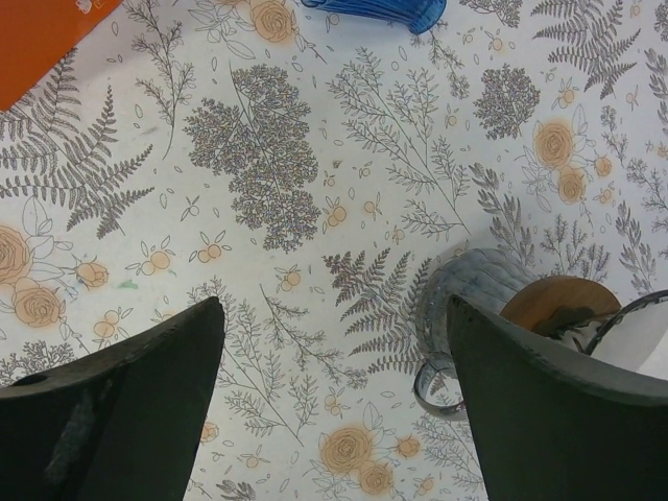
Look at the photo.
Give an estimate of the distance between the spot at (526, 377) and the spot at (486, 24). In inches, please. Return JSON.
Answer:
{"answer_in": 12.7}
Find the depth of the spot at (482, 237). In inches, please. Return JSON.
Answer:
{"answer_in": 13.6}
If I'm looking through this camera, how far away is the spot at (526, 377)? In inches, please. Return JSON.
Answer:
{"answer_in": 3.4}
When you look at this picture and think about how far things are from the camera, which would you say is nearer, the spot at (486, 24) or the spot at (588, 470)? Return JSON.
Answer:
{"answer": "spot at (588, 470)"}
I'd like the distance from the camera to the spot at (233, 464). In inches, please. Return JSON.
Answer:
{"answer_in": 12.5}
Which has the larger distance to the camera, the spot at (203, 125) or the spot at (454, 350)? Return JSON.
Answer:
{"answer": "spot at (203, 125)"}
